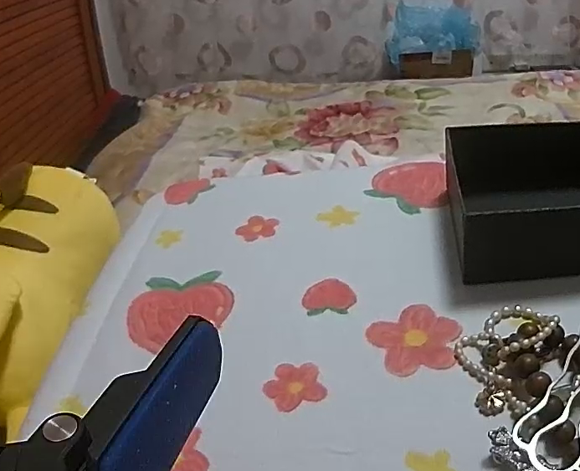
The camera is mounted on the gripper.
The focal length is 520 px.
Seen from the camera, the spot at (366, 418) lies at a depth of 25.5 centimetres.
Seen from the camera, the spot at (355, 32) lies at a depth of 207.3 centimetres.
Seen from the camera, the spot at (541, 216) lies at a depth of 27.9 centimetres.
Seen from the camera, the spot at (184, 75) lies at a depth of 226.0 centimetres.
Seen from the camera, the spot at (370, 247) lies at a depth of 37.3 centimetres.
